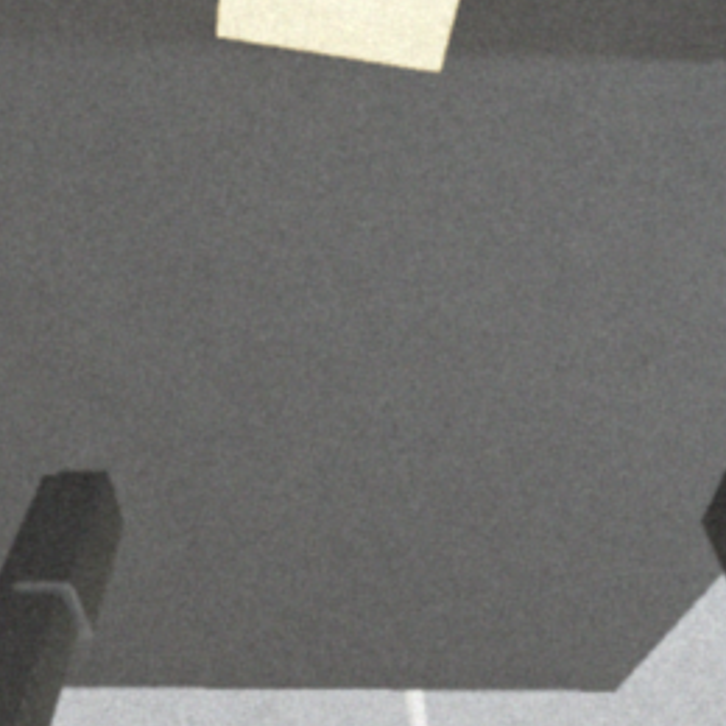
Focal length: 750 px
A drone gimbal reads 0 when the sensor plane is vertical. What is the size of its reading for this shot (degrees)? 46°.
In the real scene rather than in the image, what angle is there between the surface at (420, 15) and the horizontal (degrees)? 0°.
